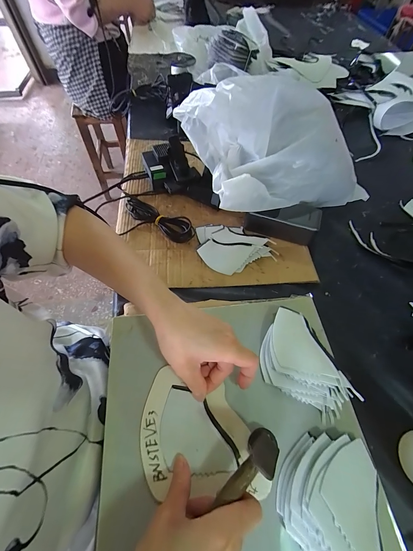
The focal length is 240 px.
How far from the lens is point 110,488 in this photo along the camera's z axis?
243 mm

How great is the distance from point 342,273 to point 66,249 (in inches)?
17.43

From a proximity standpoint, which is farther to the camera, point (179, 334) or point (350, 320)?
point (350, 320)

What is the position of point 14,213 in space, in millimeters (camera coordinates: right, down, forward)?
(-189, -61, 236)

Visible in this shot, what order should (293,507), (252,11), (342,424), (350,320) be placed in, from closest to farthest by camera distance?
(293,507), (342,424), (350,320), (252,11)

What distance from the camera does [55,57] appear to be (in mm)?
928

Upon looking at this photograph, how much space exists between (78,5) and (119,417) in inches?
47.05

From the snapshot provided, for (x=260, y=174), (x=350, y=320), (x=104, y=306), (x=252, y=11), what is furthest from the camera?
(x=104, y=306)

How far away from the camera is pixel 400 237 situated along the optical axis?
0.49m

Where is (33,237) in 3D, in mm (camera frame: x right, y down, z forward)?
(-188, -41, 260)

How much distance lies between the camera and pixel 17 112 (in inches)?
74.29

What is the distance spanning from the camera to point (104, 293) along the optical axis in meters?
1.17

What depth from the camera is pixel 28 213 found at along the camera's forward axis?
0.25 m

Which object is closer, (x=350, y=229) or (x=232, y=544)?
(x=232, y=544)

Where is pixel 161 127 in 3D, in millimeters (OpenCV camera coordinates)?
(-120, -395, 639)

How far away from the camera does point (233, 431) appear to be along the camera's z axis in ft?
0.88

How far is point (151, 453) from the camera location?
0.25 m

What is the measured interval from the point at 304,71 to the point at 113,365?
108.8cm

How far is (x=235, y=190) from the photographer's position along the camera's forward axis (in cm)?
39.2

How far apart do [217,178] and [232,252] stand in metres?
0.13

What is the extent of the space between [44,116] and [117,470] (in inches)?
95.46

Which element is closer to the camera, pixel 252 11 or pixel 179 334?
pixel 179 334

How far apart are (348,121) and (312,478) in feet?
2.89
